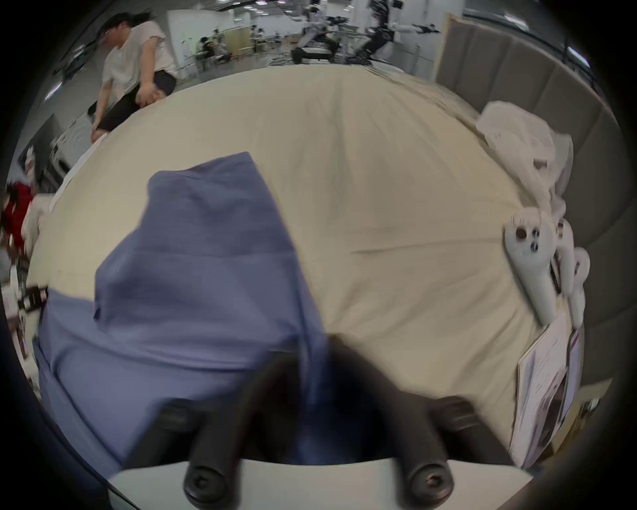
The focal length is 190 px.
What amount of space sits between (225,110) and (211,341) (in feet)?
1.084

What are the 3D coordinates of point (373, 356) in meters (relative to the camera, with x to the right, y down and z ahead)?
(0.032, 0.059, 0.098)

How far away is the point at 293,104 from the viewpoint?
8.76 inches

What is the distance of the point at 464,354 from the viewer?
9.5 cm

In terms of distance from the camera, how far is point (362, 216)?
0.136m

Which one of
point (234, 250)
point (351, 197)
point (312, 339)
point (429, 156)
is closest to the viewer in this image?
point (312, 339)

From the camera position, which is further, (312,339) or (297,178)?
(297,178)

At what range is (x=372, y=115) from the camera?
213 millimetres

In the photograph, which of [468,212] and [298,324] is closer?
[298,324]

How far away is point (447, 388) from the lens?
0.281 feet

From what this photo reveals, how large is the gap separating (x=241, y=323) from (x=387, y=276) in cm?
9.6

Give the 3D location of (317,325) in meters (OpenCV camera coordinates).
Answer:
(-0.001, 0.040, 0.102)

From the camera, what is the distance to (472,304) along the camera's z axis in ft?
0.359

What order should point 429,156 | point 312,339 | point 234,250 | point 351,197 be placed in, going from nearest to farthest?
point 312,339 < point 234,250 < point 351,197 < point 429,156

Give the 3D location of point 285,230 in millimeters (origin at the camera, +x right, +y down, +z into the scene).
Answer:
(-23, -18, 129)

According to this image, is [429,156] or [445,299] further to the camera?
[429,156]

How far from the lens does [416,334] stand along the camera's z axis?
0.102m

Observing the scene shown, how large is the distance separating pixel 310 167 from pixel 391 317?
0.138m

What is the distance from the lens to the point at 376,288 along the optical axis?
0.115 metres

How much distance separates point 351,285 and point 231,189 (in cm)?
12.3

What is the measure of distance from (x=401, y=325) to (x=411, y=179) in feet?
0.434

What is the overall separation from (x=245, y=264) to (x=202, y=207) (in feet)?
0.230

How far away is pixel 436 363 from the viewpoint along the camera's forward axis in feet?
0.308
